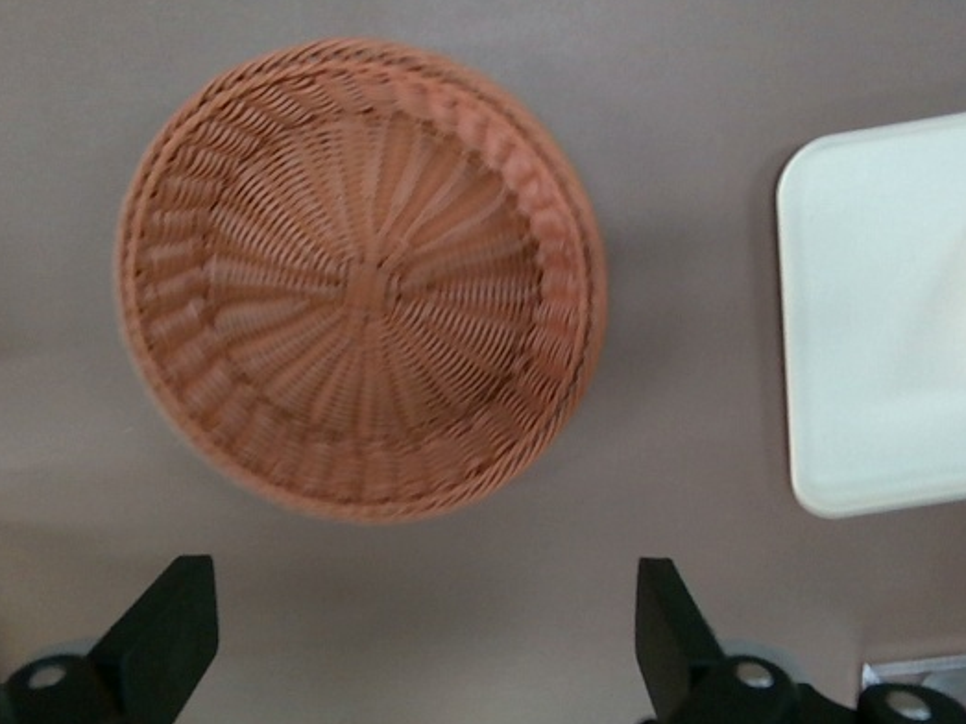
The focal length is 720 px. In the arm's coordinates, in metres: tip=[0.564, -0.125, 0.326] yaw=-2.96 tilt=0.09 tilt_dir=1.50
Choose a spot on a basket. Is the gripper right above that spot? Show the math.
Basket: pixel (361, 279)
Spot straight below the gripper: (474, 297)
Offset right in the picture ≈ -0.074 m
Offset up in the picture ≈ 0.013 m
Picture right, in the arm's axes = (cos(yaw), sin(yaw)) = (cos(-2.96), sin(-2.96)) = (-0.984, -0.181)
Picture up, in the arm's axes = (-sin(yaw), cos(yaw)) = (0.181, -0.984)
Move = offset right × picture right + offset up × picture up = -0.074 × (-0.984, -0.181) + 0.013 × (0.181, -0.984) = (0.075, 0.001) m
Goal = tip + move = (0.564, -0.125) + (0.075, 0.001) = (0.639, -0.124) m
Distance to move = √(0.075² + 0.001²) = 0.075 m
Lined up (within 0.02 m)? 0.075 ≥ 0.02, so no
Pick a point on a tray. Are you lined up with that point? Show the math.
Tray: pixel (878, 348)
Spot straight below the gripper: (474, 297)
Offset right in the picture ≈ 0.273 m
Offset up in the picture ≈ -0.040 m
Picture right, in the arm's axes = (cos(yaw), sin(yaw)) = (cos(-2.96), sin(-2.96)) = (-0.984, -0.181)
Picture up, in the arm's axes = (-sin(yaw), cos(yaw)) = (0.181, -0.984)
Move = offset right × picture right + offset up × picture up = 0.273 × (-0.984, -0.181) + (-0.040) × (0.181, -0.984) = (-0.276, -0.010) m
Goal = tip + move = (0.564, -0.125) + (-0.276, -0.010) = (0.288, -0.135) m
Distance to move = √((-0.276)² + (-0.010)²) = 0.276 m
Lined up (within 0.02 m)? 0.276 ≥ 0.02, so no
